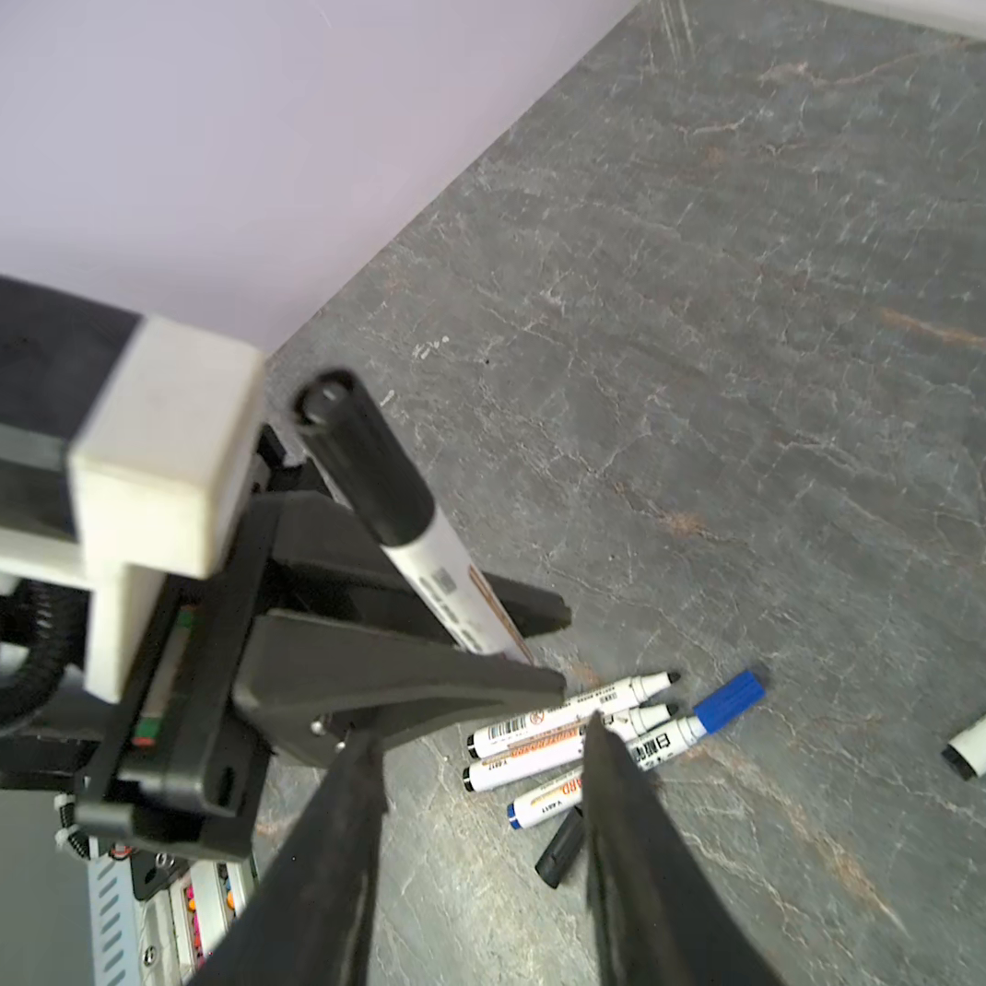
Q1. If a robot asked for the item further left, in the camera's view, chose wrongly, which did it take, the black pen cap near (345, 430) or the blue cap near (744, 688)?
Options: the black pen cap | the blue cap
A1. the blue cap

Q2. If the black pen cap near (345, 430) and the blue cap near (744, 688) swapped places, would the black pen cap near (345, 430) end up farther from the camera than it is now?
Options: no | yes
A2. yes

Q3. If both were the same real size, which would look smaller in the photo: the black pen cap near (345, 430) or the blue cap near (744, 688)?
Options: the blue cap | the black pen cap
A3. the blue cap

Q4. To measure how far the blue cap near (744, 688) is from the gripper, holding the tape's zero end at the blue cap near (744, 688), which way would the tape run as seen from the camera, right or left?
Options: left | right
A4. left

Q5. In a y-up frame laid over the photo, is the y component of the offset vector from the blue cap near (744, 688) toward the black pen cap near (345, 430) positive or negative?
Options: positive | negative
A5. positive

